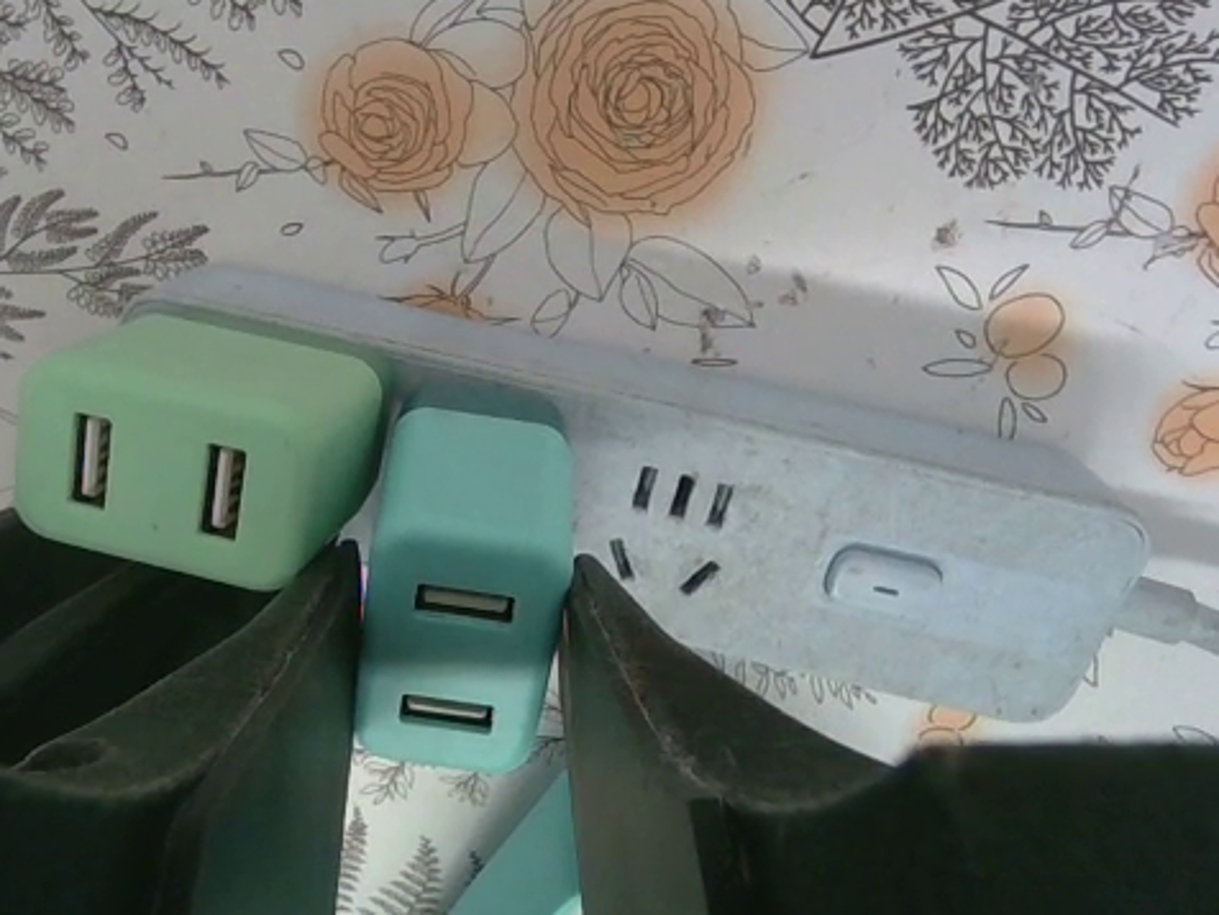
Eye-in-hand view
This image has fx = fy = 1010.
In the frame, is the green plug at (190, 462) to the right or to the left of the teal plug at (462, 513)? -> left
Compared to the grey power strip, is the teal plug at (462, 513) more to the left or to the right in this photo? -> left
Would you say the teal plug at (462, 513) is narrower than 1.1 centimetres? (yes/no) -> No
